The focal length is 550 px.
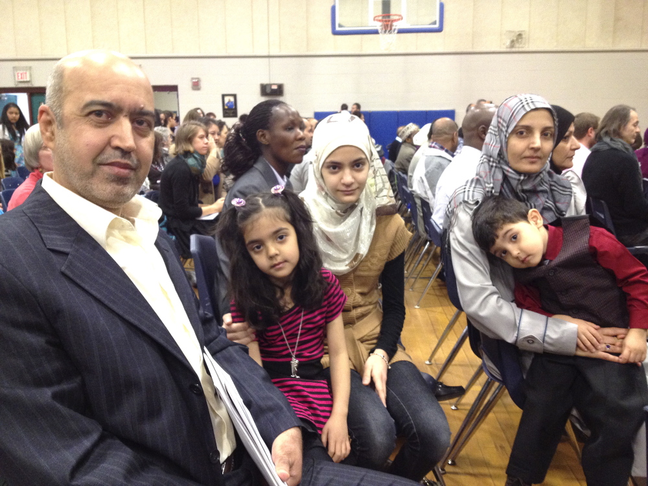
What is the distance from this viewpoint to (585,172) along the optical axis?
3846mm

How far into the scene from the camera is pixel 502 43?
1105 cm

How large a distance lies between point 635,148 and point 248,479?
5.78m

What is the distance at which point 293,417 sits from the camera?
4.39 feet

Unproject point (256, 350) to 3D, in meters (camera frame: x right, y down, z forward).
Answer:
(-0.21, 0.33, 1.67)

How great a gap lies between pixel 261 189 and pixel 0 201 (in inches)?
91.0

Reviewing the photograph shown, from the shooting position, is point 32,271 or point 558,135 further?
point 558,135

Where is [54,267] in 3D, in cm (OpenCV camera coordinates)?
(-48, 4, 98)

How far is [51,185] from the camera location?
1.08 m

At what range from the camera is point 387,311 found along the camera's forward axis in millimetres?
2012

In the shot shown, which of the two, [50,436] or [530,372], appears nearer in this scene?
[50,436]

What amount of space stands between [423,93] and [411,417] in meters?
10.5

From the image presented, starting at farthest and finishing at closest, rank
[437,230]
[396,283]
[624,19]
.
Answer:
1. [624,19]
2. [437,230]
3. [396,283]

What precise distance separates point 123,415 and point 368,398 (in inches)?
34.6

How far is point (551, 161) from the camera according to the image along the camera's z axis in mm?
2885

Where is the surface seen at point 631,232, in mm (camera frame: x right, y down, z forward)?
(2183, -76, 3871)

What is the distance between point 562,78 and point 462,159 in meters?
8.92

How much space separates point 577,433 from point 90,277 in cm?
163

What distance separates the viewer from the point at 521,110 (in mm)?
1968

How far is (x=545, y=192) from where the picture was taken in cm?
203

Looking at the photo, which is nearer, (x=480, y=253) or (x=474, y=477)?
(x=480, y=253)

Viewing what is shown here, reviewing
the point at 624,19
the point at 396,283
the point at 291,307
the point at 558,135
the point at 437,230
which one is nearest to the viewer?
the point at 291,307

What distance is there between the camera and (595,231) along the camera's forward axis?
177cm
